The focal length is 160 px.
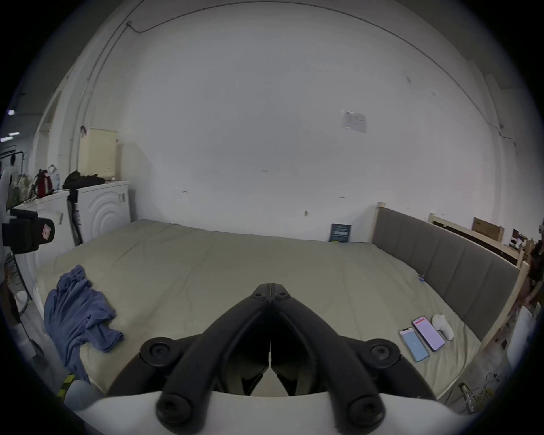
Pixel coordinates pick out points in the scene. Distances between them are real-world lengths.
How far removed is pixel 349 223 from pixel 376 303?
0.82 meters

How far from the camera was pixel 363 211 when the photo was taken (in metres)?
1.20

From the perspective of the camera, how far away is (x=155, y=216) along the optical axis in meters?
1.24

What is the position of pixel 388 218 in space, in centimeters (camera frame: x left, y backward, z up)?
(-82.2, -94.7, -0.6)

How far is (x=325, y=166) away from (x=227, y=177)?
737mm

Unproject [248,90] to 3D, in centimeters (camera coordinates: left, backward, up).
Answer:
(18.2, -99.3, 99.3)

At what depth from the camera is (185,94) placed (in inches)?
38.84

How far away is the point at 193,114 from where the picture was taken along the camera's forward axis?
1.04 meters

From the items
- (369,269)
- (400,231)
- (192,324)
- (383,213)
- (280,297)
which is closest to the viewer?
(280,297)

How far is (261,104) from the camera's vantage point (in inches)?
40.31

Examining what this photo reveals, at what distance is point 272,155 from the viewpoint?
3.666 ft

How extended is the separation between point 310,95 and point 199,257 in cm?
135.2

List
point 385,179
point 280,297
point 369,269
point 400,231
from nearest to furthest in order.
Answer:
point 280,297 → point 369,269 → point 400,231 → point 385,179

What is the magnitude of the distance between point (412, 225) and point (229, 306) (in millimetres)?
1016

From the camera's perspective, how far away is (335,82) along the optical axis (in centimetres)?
95.2

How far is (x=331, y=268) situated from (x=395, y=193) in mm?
1013

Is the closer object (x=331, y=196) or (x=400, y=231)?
(x=400, y=231)

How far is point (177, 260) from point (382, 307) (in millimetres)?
902

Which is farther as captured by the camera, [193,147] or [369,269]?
[193,147]

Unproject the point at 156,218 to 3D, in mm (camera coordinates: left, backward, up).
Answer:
(1071, -1240, -5)

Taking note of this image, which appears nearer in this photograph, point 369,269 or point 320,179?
point 369,269

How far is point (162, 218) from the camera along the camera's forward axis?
1239 millimetres

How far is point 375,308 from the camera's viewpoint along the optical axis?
0.46 meters
